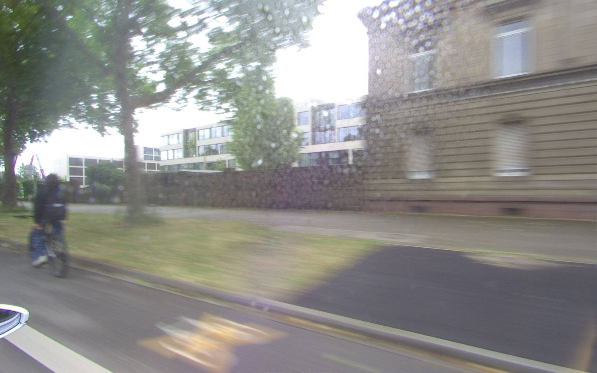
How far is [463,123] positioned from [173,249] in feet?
40.1

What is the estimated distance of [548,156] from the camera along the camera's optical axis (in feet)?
37.6

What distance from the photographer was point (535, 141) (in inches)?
460

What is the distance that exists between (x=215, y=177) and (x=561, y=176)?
61.3 feet

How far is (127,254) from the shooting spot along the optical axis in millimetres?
6698

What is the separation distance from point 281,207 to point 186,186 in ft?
29.8

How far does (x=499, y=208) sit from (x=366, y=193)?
5625 millimetres

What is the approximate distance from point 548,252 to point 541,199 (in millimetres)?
6339

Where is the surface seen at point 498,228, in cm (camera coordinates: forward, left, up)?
(956, -626, -110)

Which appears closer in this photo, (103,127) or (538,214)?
(538,214)

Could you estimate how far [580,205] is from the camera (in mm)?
10989

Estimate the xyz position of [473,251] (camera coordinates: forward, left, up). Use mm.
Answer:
(6714, -3833, -1248)

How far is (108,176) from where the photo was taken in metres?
30.7

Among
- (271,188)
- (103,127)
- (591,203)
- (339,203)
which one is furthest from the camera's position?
(103,127)

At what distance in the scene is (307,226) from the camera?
10.8m

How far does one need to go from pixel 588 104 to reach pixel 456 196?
525 cm

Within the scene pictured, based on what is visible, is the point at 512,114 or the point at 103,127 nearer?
the point at 512,114

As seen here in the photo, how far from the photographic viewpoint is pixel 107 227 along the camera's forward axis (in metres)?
10.6

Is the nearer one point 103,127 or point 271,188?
point 271,188

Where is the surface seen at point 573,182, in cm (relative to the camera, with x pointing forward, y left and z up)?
(1109, -999, 33)

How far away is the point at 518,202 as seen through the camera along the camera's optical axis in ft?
39.4

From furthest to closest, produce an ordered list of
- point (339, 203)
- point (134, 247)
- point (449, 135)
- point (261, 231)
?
1. point (339, 203)
2. point (449, 135)
3. point (261, 231)
4. point (134, 247)

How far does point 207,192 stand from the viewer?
21.8 m
